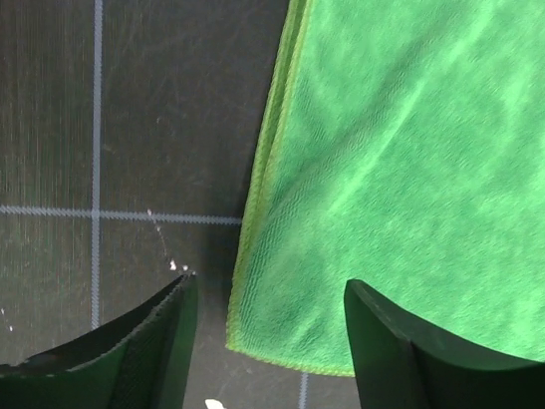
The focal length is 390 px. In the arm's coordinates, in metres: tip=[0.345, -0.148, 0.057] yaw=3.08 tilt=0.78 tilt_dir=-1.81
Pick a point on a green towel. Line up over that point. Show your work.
Green towel: pixel (425, 162)
Where the gripper would land: (259, 273)
Error right in the image ~ 0.082 m
Error up in the image ~ 0.051 m
Image right, in the arm's axes = (cos(yaw), sin(yaw)) = (cos(3.08), sin(3.08)) = (-0.998, 0.062)
Image up, in the arm's axes = (-sin(yaw), cos(yaw)) = (-0.062, -0.998)
Move = error right * image right + error up * image up = 0.082 * (-0.998, 0.062) + 0.051 * (-0.062, -0.998) = (-0.085, -0.046) m
New position = tip + move = (0.345, -0.148) + (-0.085, -0.046) = (0.260, -0.194) m
Distance to move = sqrt((-0.085)**2 + (-0.046)**2) = 0.097 m
Already lined up (within 0.02 m)? 0.097 >= 0.02, so no
